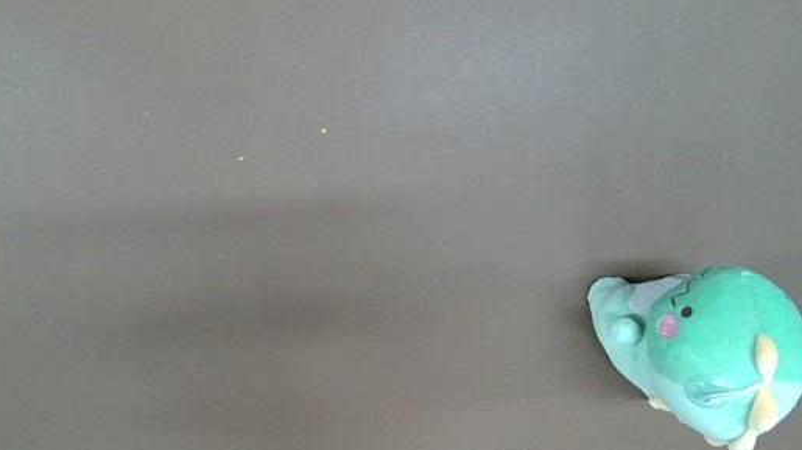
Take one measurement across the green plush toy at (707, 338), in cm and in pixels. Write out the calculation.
Actual size ≈ 14.2 cm
Opposite edges: (652, 280), (784, 417)
Size in pixels = √((784 - 652)² + (417 - 280)²) = 190 px
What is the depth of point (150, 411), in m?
0.632
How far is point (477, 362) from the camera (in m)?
0.594
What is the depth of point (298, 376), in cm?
61.2
